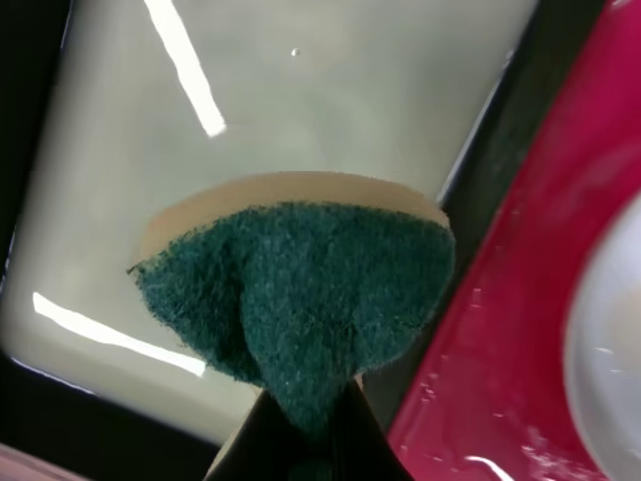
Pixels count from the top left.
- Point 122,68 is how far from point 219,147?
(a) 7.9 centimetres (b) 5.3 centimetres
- b
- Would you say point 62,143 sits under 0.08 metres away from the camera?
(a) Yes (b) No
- b
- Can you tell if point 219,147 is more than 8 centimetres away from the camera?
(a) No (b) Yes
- b
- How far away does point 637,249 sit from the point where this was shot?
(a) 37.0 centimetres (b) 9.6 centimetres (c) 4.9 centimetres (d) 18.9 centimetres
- d
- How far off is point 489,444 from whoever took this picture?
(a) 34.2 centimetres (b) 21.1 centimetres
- b
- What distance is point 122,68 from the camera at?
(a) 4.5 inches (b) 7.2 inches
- b
